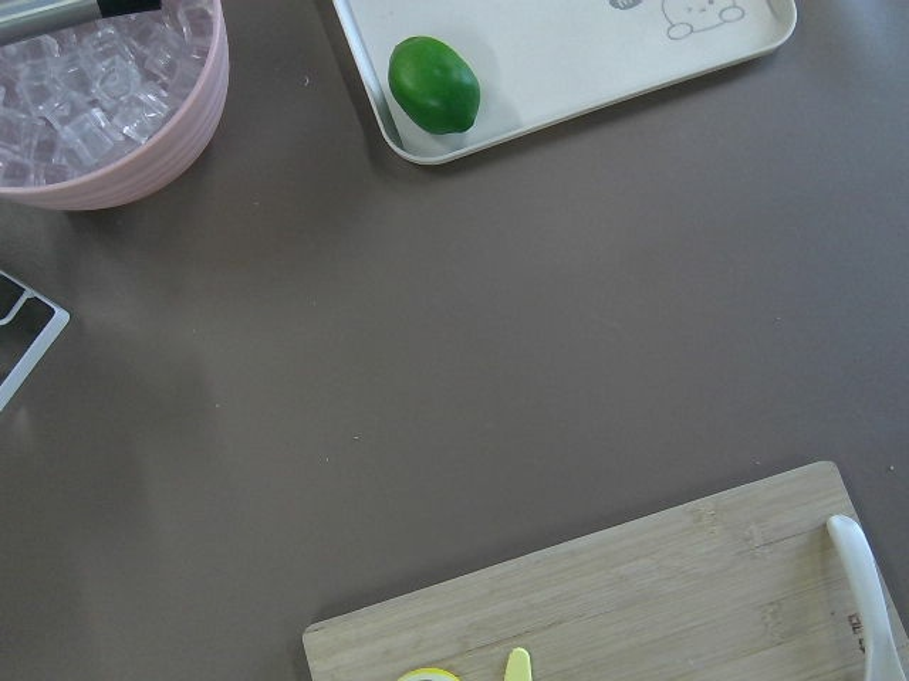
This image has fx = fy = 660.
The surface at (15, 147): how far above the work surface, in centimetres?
around 6 cm
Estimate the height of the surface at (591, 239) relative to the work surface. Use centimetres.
around 0 cm
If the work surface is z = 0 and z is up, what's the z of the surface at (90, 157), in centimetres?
around 6 cm
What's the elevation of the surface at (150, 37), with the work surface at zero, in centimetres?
around 6 cm
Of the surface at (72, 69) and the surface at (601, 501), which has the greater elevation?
the surface at (72, 69)
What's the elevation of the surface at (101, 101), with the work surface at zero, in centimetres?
around 6 cm
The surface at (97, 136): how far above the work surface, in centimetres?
around 6 cm
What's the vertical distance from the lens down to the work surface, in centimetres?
around 42 cm
